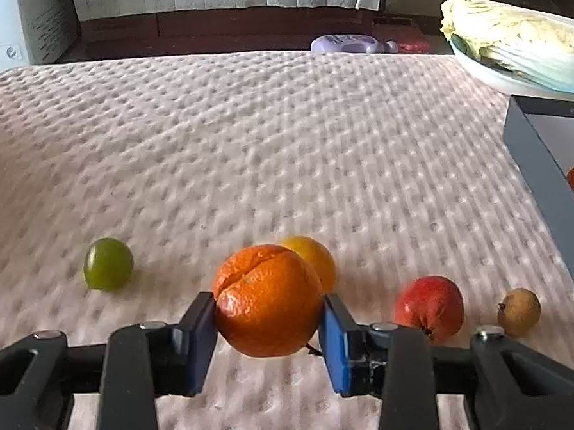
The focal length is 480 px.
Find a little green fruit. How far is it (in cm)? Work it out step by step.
Location: (107, 263)
Opposite edges: (103, 292), (114, 237)
Span in the image = sqrt((114 - 103)**2 + (292 - 237)**2) = 56 px
Actual span ~ 3.1 cm
Distance from the camera = focal length * actual span / span in the image = 480 * 3.1 / 56 = 26.6 cm
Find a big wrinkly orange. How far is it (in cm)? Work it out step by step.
Location: (268, 301)
Opposite edges: (268, 244), (268, 358)
Span in the image = 358 - 244 = 114 px
Actual span ~ 3.7 cm
Distance from the camera = focal length * actual span / span in the image = 480 * 3.7 / 114 = 15.6 cm
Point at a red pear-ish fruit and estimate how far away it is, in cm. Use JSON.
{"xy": [431, 307], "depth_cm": 20.8}
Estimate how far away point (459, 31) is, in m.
0.51
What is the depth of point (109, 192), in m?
0.33
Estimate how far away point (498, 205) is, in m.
0.31
